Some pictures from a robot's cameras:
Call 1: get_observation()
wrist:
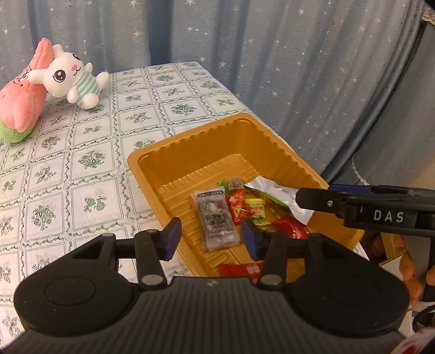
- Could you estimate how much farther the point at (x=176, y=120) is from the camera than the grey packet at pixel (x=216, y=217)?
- 14.2 centimetres
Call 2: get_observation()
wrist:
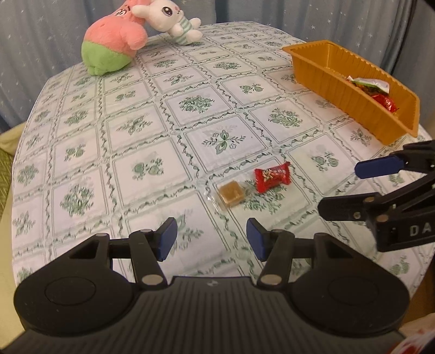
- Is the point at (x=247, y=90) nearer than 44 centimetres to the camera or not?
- yes
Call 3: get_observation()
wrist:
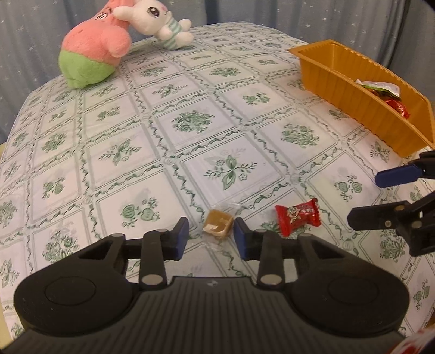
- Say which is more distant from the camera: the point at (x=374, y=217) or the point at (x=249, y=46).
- the point at (x=249, y=46)
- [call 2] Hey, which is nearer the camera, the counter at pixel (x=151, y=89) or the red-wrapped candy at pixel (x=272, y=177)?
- the red-wrapped candy
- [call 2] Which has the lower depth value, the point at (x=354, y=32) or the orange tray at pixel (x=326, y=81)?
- the orange tray at pixel (x=326, y=81)
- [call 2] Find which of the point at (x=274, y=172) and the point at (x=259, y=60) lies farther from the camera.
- the point at (x=259, y=60)
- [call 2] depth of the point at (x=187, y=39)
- 43.0 centimetres
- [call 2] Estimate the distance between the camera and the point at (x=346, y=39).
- 79.5 centimetres
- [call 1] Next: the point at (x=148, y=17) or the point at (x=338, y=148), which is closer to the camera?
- the point at (x=148, y=17)
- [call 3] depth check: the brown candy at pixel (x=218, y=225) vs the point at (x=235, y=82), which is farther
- the point at (x=235, y=82)
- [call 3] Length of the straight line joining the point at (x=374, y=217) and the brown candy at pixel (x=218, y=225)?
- 12.2 centimetres
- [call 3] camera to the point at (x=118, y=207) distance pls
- 18.4 centimetres
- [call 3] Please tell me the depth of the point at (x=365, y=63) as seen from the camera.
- 29.3 centimetres
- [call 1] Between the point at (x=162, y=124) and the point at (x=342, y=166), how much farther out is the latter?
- 72.2 centimetres
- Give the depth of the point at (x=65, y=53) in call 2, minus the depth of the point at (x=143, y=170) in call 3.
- 34.9 centimetres
